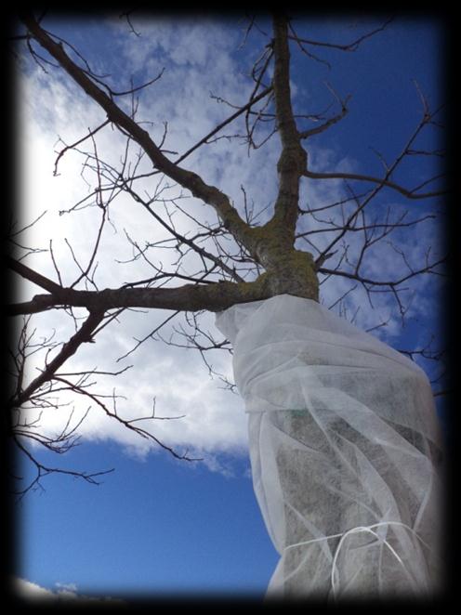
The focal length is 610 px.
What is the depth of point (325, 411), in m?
1.463
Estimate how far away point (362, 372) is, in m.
1.526
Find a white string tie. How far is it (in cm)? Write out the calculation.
Position in the image: (359, 530)
Edges: (284, 549), (416, 532)
Apparent size = sqrt((416 - 284)**2 + (549 - 532)**2) = 133 px
Physical size ~ 27.9 cm
Distance from the camera = focal length * physical size / apparent size = 610 * 27.9 / 133 = 128.0 cm
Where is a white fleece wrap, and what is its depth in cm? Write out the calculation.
Position in the image: (336, 451)
Edges: (283, 294), (392, 595)
Apparent size = sqrt((392 - 283)**2 + (595 - 294)**2) = 320 px
Physical size ~ 75.3 cm
Distance from the camera = focal length * physical size / apparent size = 610 * 75.3 / 320 = 143.5 cm
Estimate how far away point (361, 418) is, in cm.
143.7
